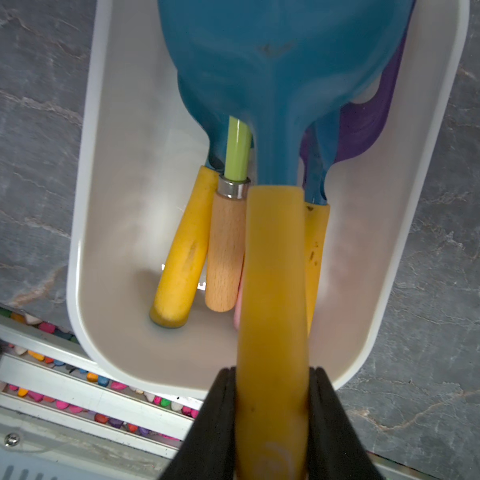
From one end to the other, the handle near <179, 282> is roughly 10 cm.
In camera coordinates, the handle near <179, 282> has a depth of 18 cm.
